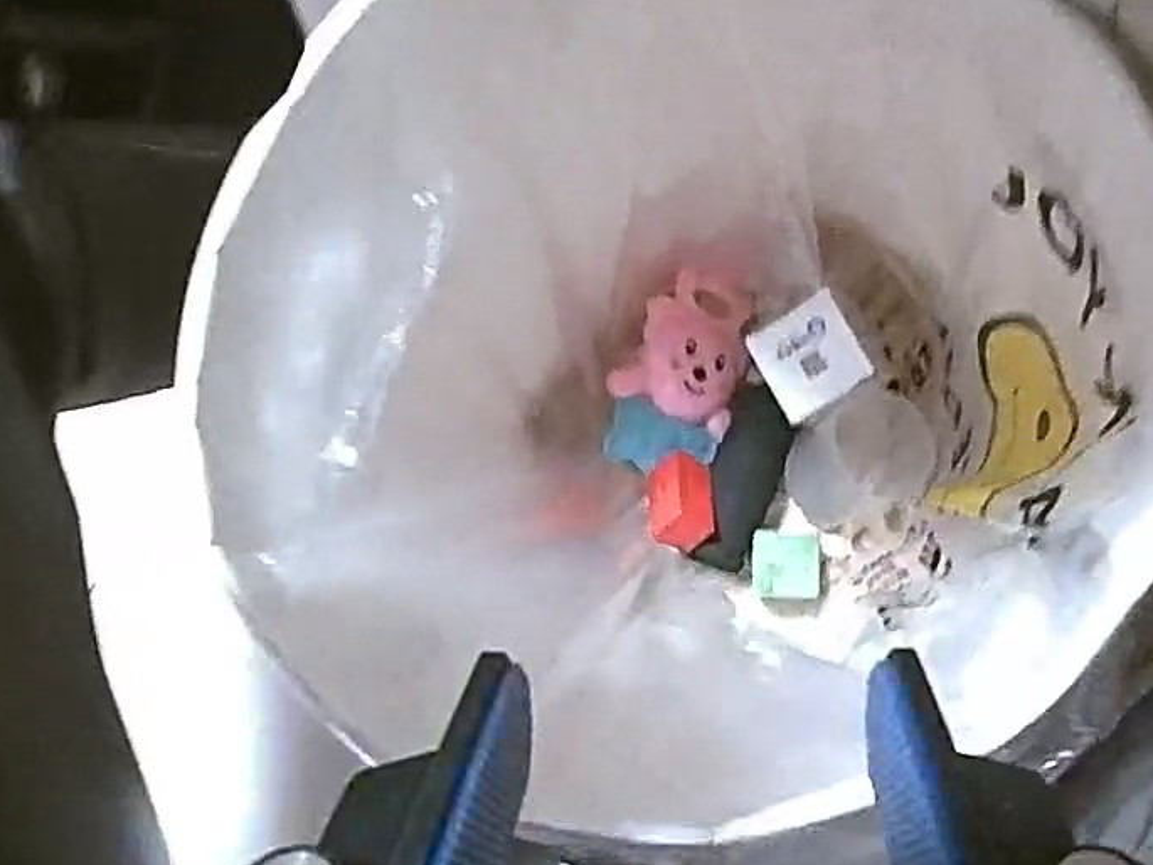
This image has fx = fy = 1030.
If the photo were rotated 90 degrees clockwise, which would be further left: the red block at (677,504) or the pink bear toy at (685,362)?
Options: the pink bear toy | the red block
Answer:
the red block
Would the NumPy slice img[:, :img.shape[1] // 2] include the white tag at (808,352)?
Options: yes | no
Answer:
no
A hand reaching in from which edge of the photo is less likely to knock the green cube at (786,567), left or right?
Options: right | left
Answer:
left
